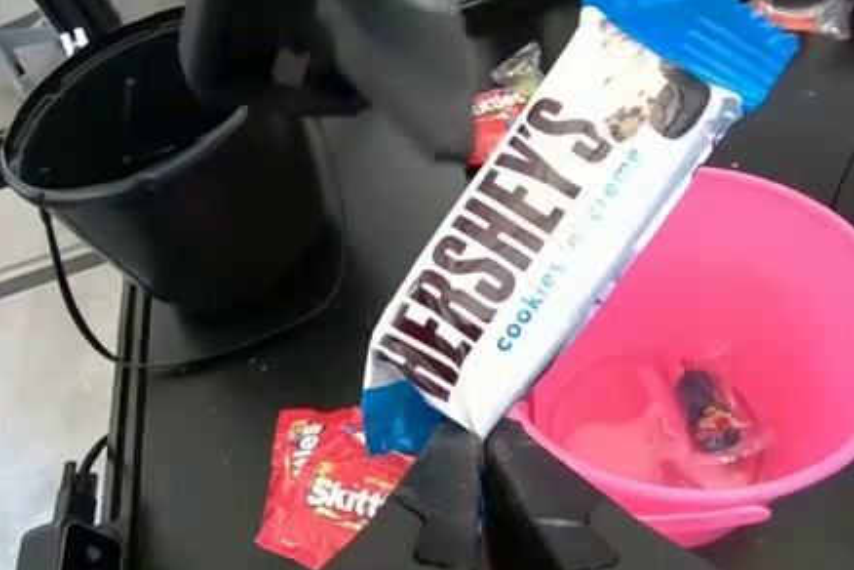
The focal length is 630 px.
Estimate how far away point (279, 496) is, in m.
0.319
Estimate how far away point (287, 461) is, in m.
0.343
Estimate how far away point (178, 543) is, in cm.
34.9
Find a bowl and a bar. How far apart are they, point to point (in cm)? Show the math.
Bowl: pixel (829, 338), depth ≈ 24.6 cm
Bar: pixel (546, 209), depth ≈ 10.0 cm
Difference in the image plane ≈ 14.2 cm
Depth difference = 24.6 - 10.0 = 14.6 cm
Distance = sqrt(difference in the image plane^2 + depth difference^2) = sqrt(14.2^2 + 14.6^2) = 20.4 cm
